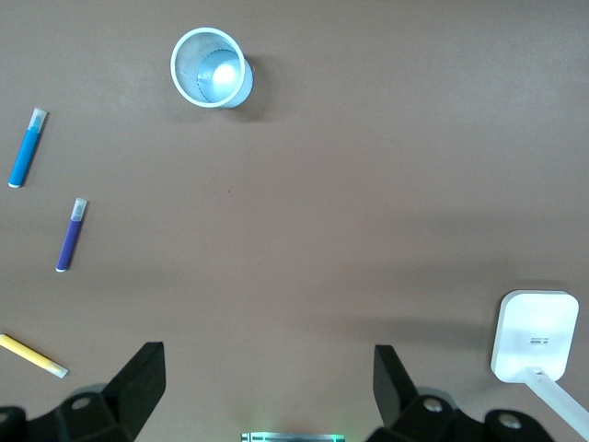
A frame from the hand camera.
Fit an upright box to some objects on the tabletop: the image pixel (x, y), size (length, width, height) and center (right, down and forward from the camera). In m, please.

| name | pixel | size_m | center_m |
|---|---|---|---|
| light blue cup | [209, 68] | [0.095, 0.087, 0.095] | [-0.102, -0.196, 0.473] |

